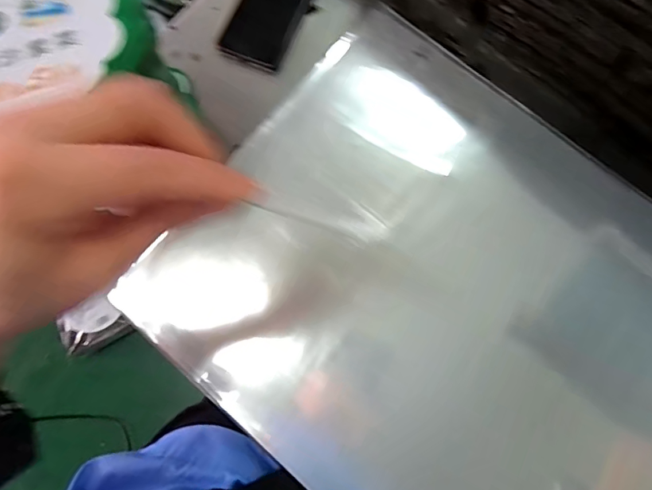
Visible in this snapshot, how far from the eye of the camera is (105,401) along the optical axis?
1097 mm

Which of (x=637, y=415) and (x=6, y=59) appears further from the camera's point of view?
(x=637, y=415)

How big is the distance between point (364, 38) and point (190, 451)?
0.44 m

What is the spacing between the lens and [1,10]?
0.32m

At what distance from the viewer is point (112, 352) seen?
106.7 cm

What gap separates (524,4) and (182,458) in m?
0.52

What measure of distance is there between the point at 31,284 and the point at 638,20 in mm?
419

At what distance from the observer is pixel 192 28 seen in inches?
20.67

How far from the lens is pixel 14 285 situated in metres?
0.16

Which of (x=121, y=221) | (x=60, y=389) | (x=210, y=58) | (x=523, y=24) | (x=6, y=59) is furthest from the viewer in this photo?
(x=60, y=389)

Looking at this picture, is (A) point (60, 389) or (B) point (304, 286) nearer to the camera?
(B) point (304, 286)

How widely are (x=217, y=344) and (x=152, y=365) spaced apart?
2.388 ft

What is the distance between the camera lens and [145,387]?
43.98 inches

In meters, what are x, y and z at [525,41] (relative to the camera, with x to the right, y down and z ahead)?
(0.207, -0.211, 0.453)

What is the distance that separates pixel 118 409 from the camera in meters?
1.11

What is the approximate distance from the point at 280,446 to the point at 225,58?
1.651 ft

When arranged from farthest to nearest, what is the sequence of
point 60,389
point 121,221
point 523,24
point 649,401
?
point 60,389 > point 649,401 > point 523,24 > point 121,221

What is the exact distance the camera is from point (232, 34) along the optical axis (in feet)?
1.66

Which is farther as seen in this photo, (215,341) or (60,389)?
(60,389)

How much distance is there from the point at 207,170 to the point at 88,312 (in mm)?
962

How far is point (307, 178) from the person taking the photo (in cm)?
47.7

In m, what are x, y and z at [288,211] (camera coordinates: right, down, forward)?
(-0.038, -0.036, 0.474)

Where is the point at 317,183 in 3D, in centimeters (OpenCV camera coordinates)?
(-0.8, -6.6, 48.2)
